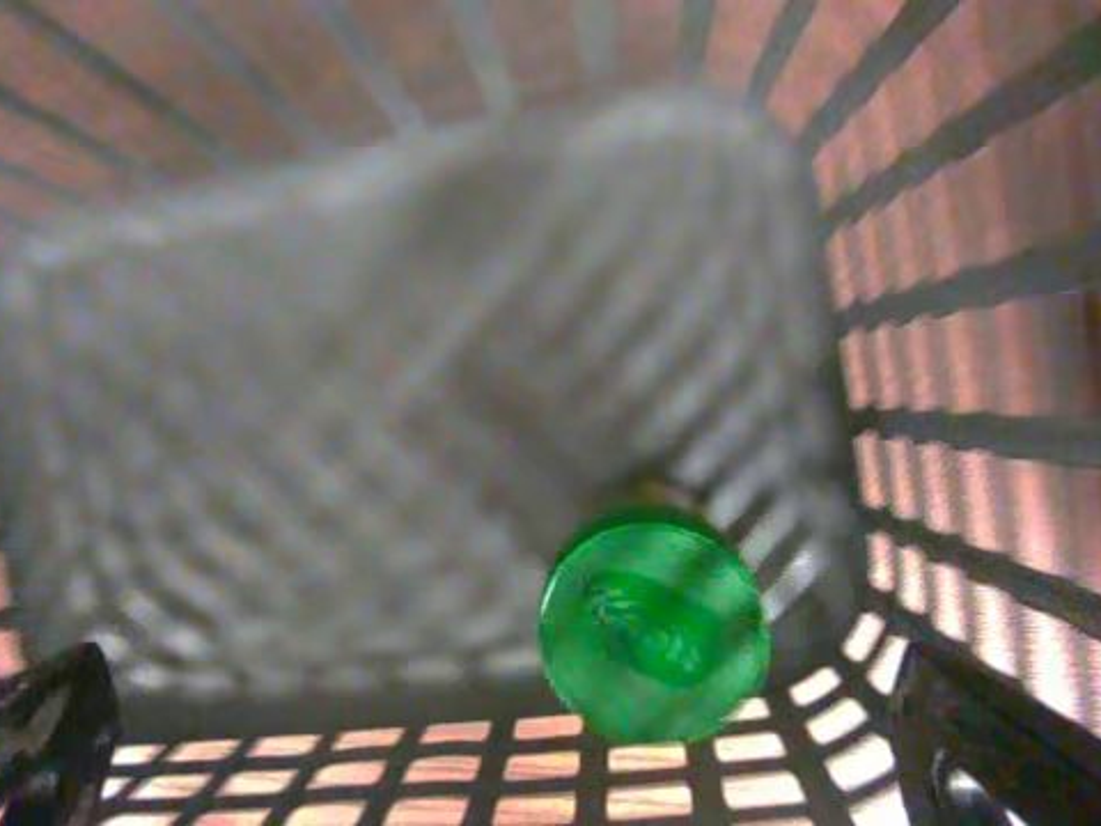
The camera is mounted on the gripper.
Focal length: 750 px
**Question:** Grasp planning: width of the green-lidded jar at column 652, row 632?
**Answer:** Around 6 centimeters.

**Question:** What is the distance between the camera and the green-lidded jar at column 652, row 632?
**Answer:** Around 21 centimeters.

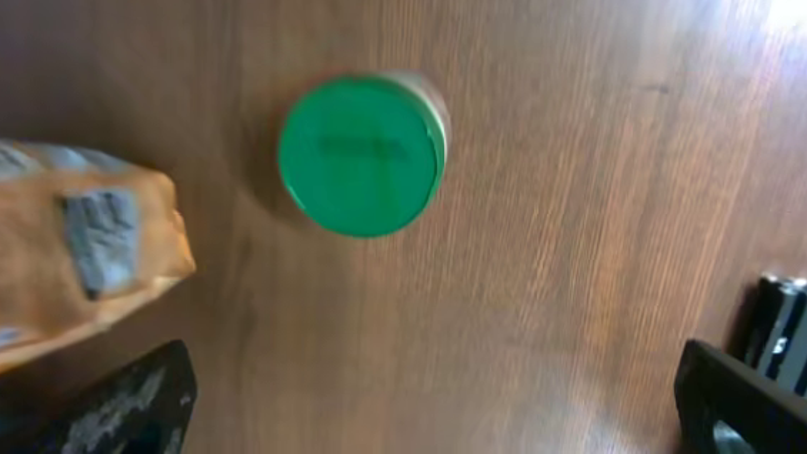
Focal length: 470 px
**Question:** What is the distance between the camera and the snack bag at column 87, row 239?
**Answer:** Around 23 centimeters.

